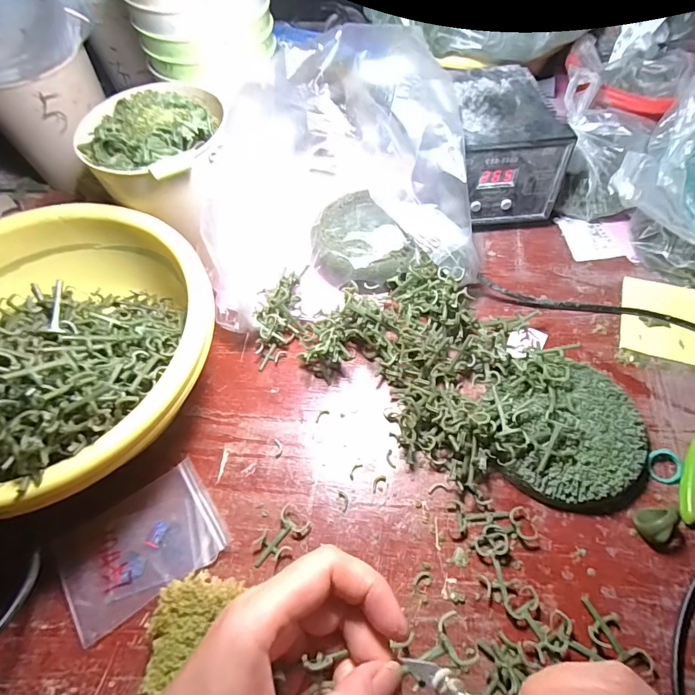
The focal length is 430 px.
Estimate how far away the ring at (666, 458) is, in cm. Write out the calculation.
Edge pixels: (664, 448), (664, 484)
Actual span ≈ 2.5 cm
Apparent span = 484 - 448 = 36 px
Distance = focal length × actual span / apparent span = 430 × 2.5 / 36 = 29.9 cm
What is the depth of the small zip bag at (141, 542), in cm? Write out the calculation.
Edge pixels: (65, 597), (213, 503)
Actual span ≈ 11.8 cm
Apparent span = √((213 - 65)² + (597 - 503)²) = 175 px
Distance = focal length × actual span / apparent span = 430 × 11.8 / 175 = 29.0 cm
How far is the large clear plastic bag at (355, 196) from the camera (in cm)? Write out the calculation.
Edge pixels: (332, 28), (331, 311)
Actual span ≈ 23.8 cm
Apparent span = √((332 - 331)² + (311 - 28)²) = 283 px
Distance = focal length × actual span / apparent span = 430 × 23.8 / 283 = 36.2 cm
